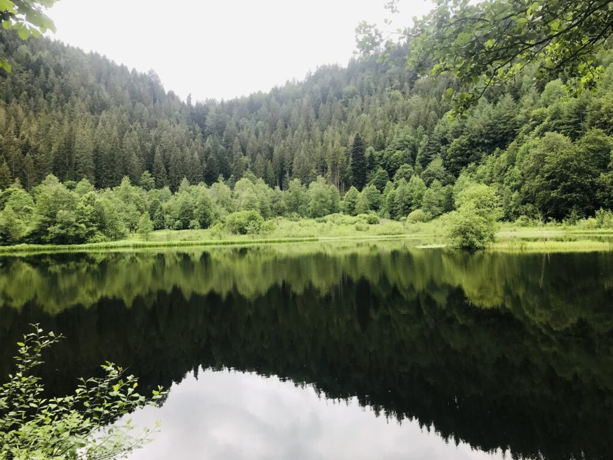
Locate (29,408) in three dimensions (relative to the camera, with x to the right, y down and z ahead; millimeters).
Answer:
(-6158, 3974, 8383)

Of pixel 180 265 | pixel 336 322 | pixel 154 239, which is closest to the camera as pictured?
pixel 336 322

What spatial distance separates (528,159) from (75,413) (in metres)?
82.1

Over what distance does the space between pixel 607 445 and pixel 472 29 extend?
21.9ft

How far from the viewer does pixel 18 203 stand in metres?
77.7

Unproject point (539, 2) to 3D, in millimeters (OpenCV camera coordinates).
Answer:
(2615, -2548, 4227)

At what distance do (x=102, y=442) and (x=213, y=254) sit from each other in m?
44.0

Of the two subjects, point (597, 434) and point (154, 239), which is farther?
point (154, 239)

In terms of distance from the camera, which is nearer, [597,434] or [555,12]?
[555,12]

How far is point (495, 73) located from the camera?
17.9 ft

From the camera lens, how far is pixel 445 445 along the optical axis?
6762 mm

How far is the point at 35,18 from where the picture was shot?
294 cm

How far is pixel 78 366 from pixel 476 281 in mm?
18748

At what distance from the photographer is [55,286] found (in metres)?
24.6

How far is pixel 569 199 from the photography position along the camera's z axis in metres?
61.0

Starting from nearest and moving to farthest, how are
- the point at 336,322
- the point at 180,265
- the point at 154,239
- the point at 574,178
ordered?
the point at 336,322, the point at 180,265, the point at 574,178, the point at 154,239

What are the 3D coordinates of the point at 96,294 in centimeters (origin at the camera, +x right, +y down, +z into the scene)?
(-1217, 373, 2186)

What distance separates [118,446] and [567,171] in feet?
244

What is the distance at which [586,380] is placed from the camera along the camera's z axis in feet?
27.4

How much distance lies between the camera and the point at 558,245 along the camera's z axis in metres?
36.6

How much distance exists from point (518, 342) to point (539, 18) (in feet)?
30.6

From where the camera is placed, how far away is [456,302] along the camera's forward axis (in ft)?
53.7

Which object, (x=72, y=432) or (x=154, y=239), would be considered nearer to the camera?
(x=72, y=432)
